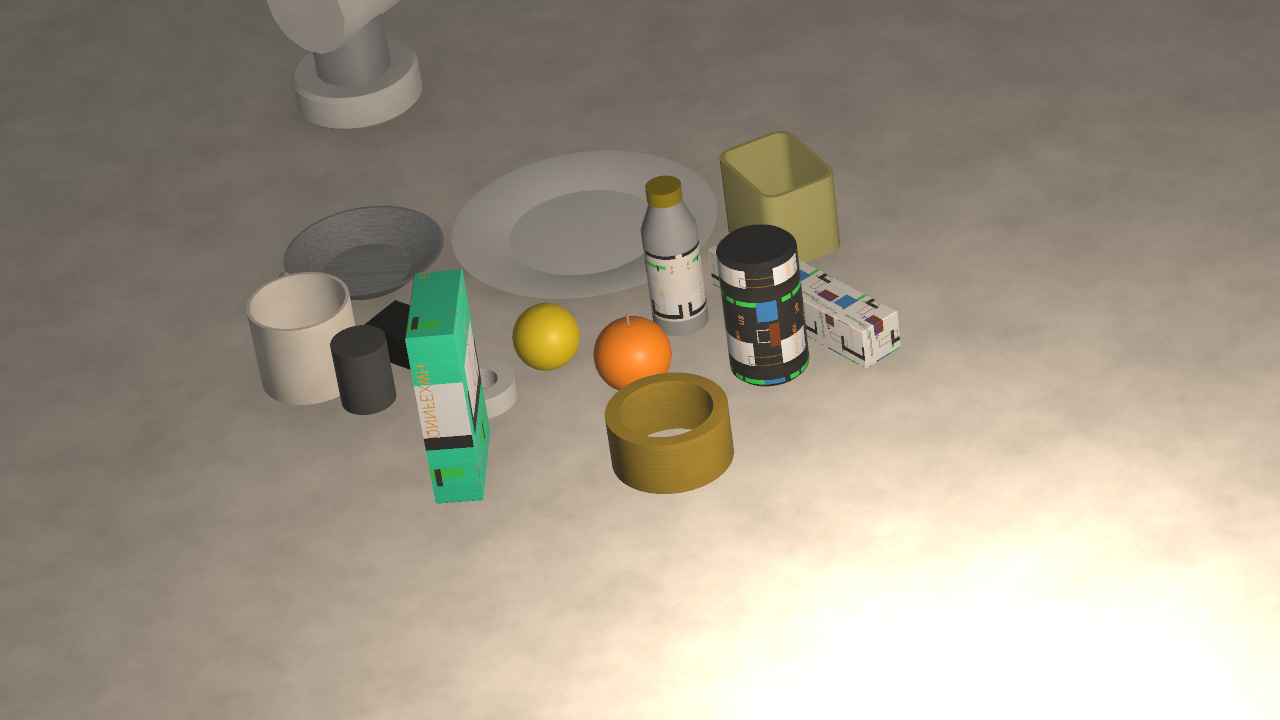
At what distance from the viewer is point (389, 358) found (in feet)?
10.079

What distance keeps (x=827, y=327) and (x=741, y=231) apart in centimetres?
11.7

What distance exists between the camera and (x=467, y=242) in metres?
3.250

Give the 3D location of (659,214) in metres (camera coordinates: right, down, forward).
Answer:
(0.016, -0.121, 3.057)

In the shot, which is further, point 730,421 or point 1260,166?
point 1260,166

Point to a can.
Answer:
(763, 304)

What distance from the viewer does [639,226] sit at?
3.255 metres

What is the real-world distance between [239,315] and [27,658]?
1.534ft

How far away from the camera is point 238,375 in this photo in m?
3.144

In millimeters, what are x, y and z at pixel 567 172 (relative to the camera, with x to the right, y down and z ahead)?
(-65, -169, 3329)

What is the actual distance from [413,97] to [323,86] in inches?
3.35

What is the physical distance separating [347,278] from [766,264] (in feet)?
1.473

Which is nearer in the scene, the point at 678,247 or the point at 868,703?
the point at 868,703

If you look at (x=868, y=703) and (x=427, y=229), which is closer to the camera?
(x=868, y=703)

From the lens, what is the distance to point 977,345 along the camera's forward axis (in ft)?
10.020

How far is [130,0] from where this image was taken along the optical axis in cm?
371.5

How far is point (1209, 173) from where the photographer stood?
3.225 metres

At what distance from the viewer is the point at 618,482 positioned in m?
2.957
